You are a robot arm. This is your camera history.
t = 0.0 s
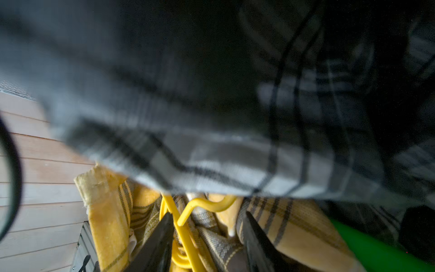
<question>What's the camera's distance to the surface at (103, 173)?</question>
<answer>0.150 metres</answer>
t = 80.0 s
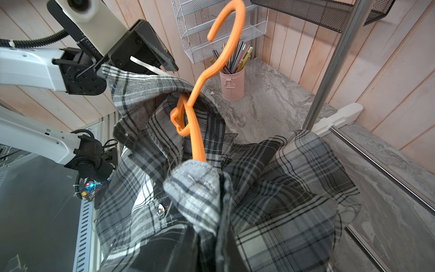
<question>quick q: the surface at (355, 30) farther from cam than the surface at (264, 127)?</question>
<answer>no</answer>
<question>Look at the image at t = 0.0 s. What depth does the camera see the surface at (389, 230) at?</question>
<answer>0.091 metres</answer>
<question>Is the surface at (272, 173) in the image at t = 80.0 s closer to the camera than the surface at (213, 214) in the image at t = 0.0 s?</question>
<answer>no</answer>
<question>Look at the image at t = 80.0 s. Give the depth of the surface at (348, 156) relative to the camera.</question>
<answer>0.404 metres</answer>
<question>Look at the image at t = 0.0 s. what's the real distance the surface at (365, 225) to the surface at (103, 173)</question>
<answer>0.209 metres</answer>
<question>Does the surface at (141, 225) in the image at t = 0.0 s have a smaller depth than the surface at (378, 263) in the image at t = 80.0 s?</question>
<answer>yes</answer>
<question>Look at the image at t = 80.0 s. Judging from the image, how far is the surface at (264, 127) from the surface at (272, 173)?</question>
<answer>0.278 metres</answer>
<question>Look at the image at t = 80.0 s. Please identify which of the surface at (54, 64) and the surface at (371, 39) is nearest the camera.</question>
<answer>the surface at (54, 64)</answer>
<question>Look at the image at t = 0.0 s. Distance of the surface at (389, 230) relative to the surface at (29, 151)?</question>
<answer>0.805 metres</answer>
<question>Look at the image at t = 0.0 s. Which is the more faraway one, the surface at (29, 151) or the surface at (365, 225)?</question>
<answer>the surface at (29, 151)</answer>
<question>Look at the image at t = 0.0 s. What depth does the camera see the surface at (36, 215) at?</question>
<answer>0.518 metres</answer>
